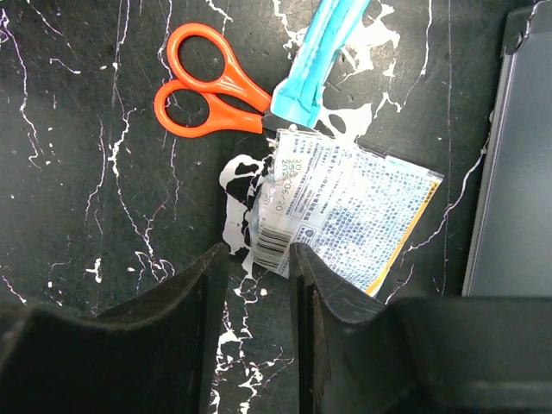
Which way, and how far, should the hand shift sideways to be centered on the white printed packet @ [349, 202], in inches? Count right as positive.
+1.6
